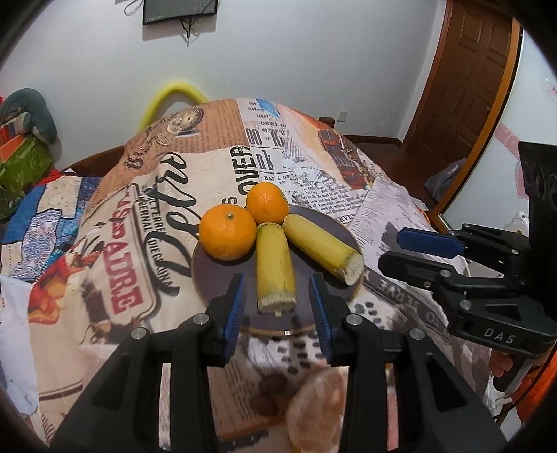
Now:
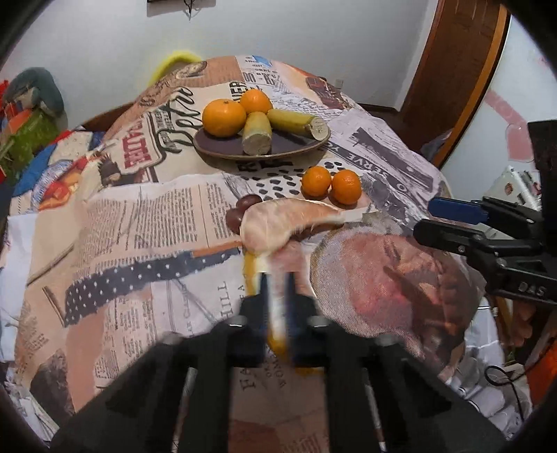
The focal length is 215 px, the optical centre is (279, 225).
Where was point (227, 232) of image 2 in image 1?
[252, 413]
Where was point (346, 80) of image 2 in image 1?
[350, 112]
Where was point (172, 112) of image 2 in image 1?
[161, 200]
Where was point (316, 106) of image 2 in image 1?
[337, 186]
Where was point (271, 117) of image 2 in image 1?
[288, 231]
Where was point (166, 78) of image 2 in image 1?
[156, 127]
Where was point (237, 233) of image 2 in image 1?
[263, 415]
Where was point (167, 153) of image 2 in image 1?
[162, 297]
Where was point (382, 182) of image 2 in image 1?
[414, 320]
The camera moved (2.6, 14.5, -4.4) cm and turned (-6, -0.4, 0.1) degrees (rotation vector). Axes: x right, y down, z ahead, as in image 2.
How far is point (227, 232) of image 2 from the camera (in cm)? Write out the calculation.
Same point in image 1: (252, 413)
Lens distortion: too large to triangulate
Estimated depth ≈ 19.2 cm
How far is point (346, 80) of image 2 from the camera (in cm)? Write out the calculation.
Same point in image 1: (350, 112)
Lens distortion: too large to triangulate
Estimated depth ≈ 148.7 cm
